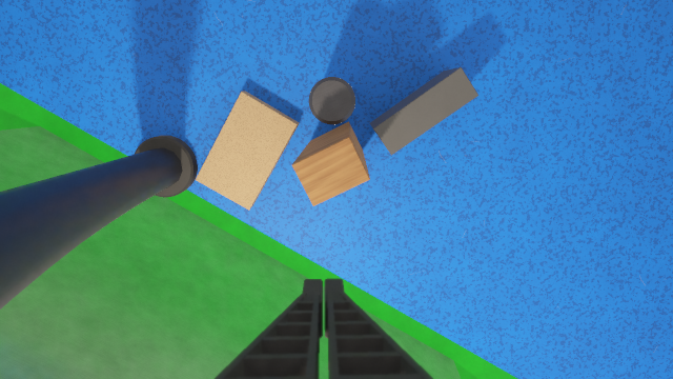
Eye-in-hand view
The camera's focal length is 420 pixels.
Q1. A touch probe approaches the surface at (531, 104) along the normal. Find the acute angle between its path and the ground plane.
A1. About 90°

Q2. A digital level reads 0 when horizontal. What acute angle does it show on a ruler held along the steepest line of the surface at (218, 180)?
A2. About 0°

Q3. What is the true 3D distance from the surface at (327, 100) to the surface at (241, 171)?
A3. About 19.4 centimeters

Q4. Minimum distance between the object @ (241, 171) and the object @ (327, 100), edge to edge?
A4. About 3.5 centimeters

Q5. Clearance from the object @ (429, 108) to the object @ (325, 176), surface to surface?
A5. About 2.5 centimeters

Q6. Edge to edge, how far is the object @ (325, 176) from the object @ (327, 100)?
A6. About 1.0 centimeters

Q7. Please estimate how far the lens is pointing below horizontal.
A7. About 77°

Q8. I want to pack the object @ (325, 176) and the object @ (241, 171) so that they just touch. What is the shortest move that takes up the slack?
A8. About 2.6 centimeters

